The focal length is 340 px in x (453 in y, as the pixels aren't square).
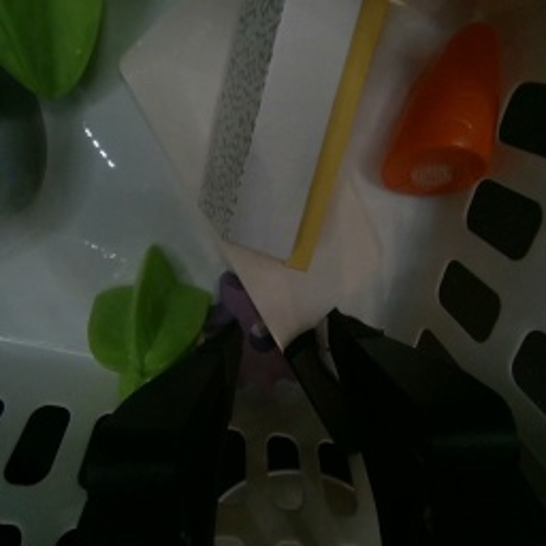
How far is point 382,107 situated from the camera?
131 mm

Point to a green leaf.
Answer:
(146,323)

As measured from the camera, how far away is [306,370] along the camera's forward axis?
5.68 inches

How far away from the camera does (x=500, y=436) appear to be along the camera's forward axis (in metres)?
0.071

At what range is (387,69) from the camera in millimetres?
127

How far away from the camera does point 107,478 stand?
69 millimetres

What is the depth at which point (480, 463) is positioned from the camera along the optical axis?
0.234ft

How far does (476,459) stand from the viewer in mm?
71
